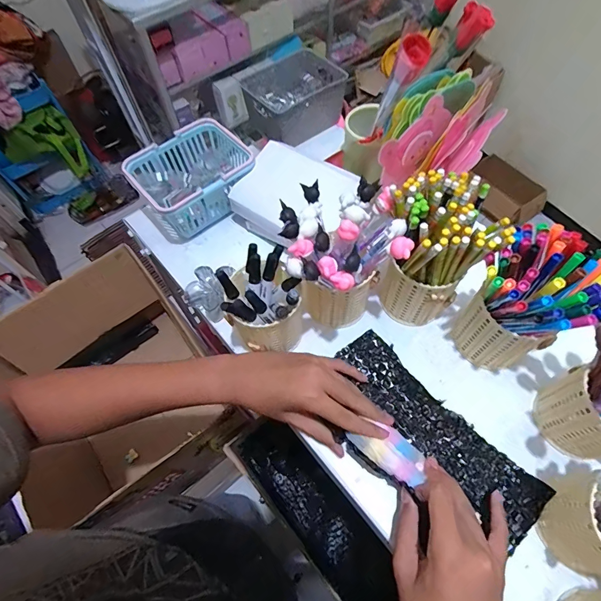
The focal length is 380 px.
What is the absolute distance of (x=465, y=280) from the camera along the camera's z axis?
0.502 m

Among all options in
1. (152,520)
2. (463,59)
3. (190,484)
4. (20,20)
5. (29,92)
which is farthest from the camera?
(463,59)

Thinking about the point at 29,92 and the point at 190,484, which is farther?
the point at 29,92

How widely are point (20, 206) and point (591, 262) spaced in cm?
211.3

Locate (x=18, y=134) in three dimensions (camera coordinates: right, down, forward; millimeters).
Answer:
(-1162, -685, 1549)

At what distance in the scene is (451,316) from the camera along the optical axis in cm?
49.6

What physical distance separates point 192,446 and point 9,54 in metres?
1.626

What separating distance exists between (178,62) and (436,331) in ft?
3.849

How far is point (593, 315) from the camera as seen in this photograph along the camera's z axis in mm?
316

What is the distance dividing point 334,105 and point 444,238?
0.373 metres

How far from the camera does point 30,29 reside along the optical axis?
144.3cm

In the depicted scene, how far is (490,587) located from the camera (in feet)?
0.964

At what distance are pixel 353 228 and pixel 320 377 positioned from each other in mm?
153

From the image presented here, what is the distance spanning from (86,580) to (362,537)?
0.475 metres

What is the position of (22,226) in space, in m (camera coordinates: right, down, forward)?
(-1.308, -0.346, 1.763)

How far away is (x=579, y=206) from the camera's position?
5.241 ft

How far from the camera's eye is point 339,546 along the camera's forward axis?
65.0 cm

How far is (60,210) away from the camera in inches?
76.04

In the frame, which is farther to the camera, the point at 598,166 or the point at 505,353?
the point at 598,166

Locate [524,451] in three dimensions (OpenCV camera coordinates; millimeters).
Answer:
(246, 165, 412)

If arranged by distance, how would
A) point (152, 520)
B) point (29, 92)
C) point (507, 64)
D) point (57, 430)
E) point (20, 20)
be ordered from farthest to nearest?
point (507, 64)
point (29, 92)
point (20, 20)
point (152, 520)
point (57, 430)

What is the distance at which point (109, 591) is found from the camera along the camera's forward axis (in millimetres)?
330

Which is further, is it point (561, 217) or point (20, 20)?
point (561, 217)
